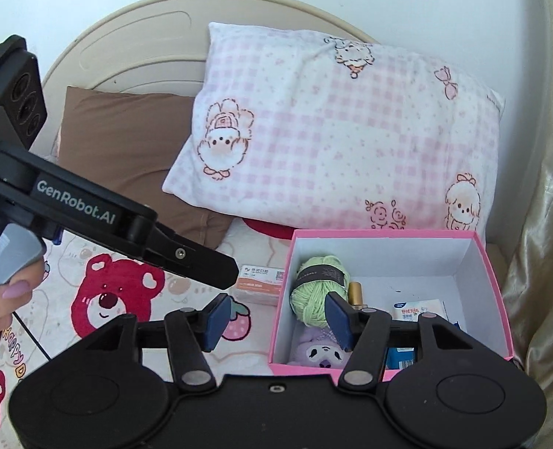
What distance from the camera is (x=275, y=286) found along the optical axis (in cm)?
42.2

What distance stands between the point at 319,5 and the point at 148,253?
59.6cm

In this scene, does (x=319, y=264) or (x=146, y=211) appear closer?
(x=146, y=211)

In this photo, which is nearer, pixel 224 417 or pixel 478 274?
pixel 224 417

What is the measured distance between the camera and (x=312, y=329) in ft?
1.156

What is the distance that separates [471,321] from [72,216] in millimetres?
457

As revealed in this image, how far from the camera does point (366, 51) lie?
42.8 cm

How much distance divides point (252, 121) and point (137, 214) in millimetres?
406

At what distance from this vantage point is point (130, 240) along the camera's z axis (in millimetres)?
89

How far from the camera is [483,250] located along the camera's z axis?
303 millimetres

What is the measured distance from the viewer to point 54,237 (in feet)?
0.364

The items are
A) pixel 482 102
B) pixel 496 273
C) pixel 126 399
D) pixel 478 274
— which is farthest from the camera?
pixel 496 273

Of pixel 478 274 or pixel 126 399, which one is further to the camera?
pixel 478 274

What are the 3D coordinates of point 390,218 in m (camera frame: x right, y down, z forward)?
(0.201, -0.012, 0.458)

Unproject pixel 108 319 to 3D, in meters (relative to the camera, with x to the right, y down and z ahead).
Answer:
(-0.321, 0.177, 0.428)

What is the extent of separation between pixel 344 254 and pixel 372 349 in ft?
1.152

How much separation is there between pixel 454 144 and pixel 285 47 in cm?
35.9

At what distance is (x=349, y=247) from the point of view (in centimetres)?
40.1

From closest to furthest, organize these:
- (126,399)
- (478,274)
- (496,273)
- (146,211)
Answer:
(126,399) → (146,211) → (478,274) → (496,273)

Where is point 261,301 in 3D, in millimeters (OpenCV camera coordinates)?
(-24, 123, 426)

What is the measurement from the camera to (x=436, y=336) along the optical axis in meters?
0.078

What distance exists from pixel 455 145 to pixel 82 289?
824 mm

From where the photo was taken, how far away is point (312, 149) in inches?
18.55
